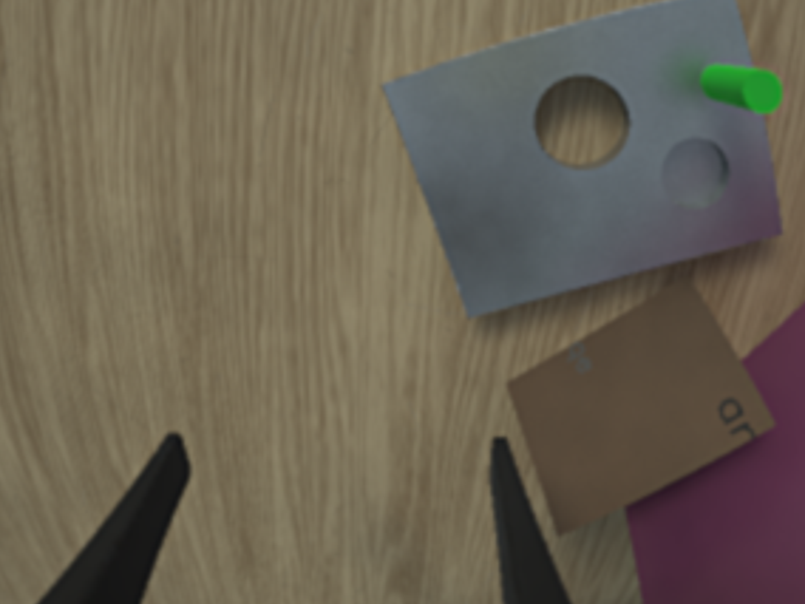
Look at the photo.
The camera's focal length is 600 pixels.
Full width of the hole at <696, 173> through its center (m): 0.019 metres
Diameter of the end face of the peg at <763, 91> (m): 0.010 metres
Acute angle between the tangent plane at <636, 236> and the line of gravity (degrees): 90 deg
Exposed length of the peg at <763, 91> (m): 0.029 metres
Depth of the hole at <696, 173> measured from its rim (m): 0.006 metres
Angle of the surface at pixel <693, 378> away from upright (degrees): 31 deg
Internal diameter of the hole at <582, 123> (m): 0.024 metres
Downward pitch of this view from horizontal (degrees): 65 deg
